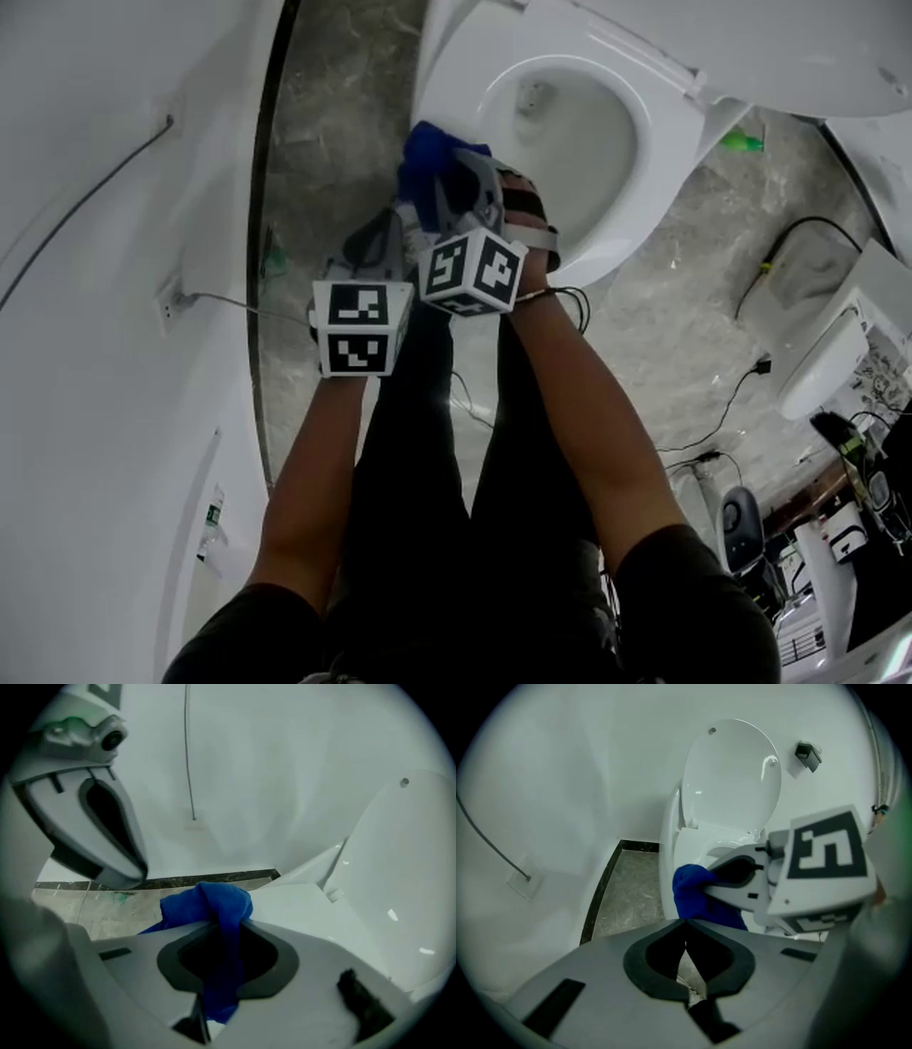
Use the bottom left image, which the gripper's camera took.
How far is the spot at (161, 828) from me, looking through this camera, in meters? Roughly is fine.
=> 0.41 m
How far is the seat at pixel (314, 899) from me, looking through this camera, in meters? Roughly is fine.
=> 0.16 m
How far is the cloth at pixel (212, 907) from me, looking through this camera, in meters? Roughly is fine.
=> 0.10 m
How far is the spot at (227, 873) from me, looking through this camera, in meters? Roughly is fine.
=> 0.67 m
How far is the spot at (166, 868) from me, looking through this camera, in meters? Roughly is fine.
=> 0.52 m
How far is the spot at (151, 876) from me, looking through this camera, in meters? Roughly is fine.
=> 0.51 m
